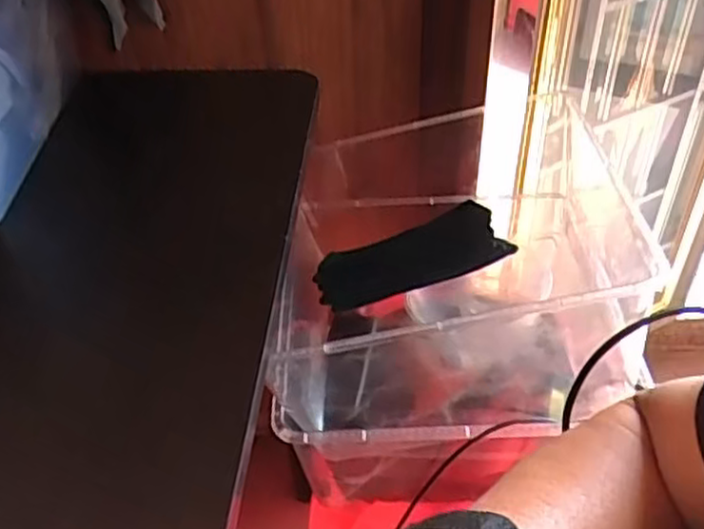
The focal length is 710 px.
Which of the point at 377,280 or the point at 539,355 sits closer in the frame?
the point at 539,355

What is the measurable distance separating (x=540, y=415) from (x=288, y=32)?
45.2 centimetres

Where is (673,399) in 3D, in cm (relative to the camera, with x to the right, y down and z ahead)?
(14.1, 5.9, 31.2)

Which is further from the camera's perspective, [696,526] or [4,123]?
[4,123]

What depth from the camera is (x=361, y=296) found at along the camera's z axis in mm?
718

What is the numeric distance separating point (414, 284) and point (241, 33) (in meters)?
0.31

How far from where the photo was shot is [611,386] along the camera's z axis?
1.889 feet

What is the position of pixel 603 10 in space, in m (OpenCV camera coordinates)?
(0.262, -0.264, 0.739)

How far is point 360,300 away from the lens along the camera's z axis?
720 mm

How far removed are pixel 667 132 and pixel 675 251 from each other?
294mm

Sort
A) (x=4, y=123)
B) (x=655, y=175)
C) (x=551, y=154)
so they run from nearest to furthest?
(x=4, y=123), (x=551, y=154), (x=655, y=175)

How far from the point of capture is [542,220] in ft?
2.41

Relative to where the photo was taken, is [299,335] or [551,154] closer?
[299,335]

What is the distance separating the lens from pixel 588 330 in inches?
23.70

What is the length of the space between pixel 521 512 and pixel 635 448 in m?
0.07

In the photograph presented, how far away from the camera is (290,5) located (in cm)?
71.5

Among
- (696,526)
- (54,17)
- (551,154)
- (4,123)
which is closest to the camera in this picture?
(696,526)

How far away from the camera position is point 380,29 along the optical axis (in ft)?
2.47

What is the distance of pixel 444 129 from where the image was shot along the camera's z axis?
695 mm

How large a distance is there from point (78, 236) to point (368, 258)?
0.937 ft

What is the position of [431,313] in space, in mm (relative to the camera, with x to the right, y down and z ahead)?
(81, 50, 721)

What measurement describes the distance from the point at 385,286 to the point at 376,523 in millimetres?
225

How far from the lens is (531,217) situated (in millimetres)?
735
